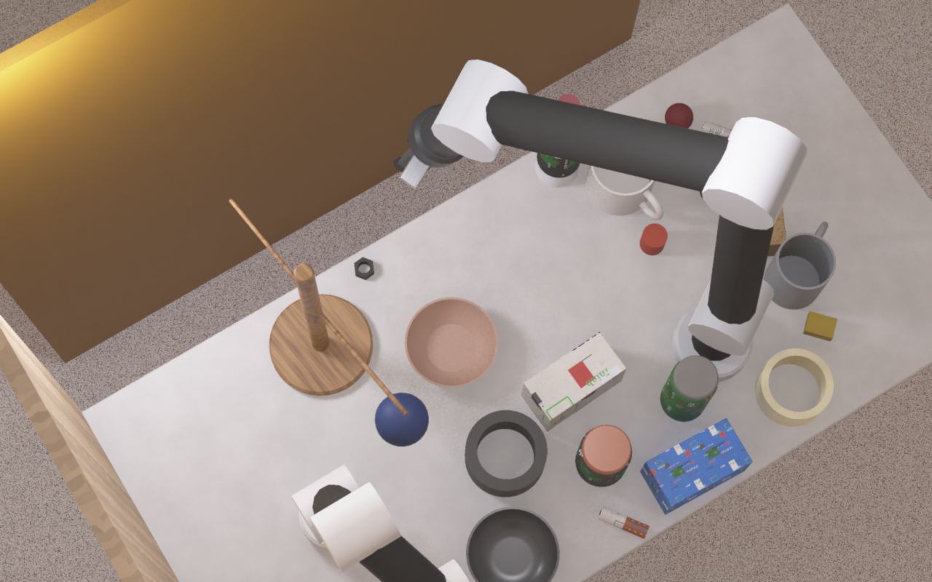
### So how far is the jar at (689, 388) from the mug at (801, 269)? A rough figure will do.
0.3 m

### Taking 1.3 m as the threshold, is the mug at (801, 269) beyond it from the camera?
Yes

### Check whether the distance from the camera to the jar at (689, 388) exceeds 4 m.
No

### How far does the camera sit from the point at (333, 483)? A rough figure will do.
2.3 m

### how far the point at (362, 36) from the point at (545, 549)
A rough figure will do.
0.8 m

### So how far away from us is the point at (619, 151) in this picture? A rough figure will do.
1.9 m

